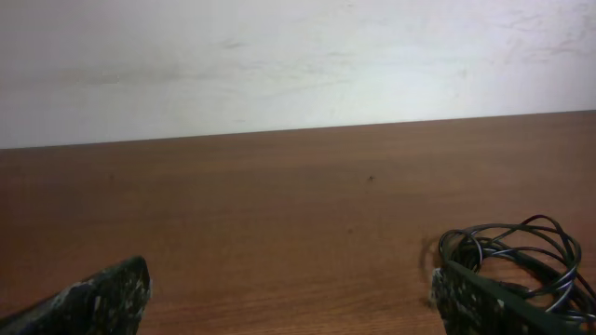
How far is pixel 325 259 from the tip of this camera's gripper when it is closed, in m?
0.233

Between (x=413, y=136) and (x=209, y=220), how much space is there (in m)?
0.407

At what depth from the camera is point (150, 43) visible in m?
0.507

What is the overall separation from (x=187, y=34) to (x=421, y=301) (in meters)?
0.516

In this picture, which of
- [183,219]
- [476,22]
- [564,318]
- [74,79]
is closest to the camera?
[564,318]

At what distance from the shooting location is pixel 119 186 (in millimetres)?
450

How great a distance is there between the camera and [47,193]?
0.440 metres

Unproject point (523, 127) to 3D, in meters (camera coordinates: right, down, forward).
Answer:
(0.453, -0.083, 0.603)

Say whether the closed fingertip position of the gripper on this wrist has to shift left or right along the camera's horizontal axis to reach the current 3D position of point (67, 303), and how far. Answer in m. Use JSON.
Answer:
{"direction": "left", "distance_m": 0.048}

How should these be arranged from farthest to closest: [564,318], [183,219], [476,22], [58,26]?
[476,22] > [58,26] > [183,219] > [564,318]

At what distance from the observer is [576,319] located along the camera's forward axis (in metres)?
0.250

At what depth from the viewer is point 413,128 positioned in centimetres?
61.0

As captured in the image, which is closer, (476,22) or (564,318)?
(564,318)

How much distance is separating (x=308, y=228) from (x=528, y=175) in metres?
0.349

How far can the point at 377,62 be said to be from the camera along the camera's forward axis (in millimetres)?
576

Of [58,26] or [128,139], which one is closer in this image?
[58,26]

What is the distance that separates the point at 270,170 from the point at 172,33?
0.286 meters

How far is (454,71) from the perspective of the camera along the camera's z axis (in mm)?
601

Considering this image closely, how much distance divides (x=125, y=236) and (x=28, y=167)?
30.5cm

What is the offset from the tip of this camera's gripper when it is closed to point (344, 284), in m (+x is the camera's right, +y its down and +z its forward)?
(0.045, 0.078, 0.196)

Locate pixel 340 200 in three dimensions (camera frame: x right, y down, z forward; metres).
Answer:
(0.056, 0.044, 0.408)

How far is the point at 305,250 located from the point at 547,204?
1.058 feet

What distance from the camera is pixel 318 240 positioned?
342 millimetres

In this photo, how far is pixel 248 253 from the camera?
0.328 m

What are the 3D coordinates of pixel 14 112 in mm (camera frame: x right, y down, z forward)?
(-497, -98, 523)

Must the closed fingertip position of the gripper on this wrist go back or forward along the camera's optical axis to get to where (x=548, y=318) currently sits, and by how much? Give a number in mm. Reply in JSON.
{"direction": "back", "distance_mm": 34}

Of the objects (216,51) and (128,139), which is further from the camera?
(128,139)
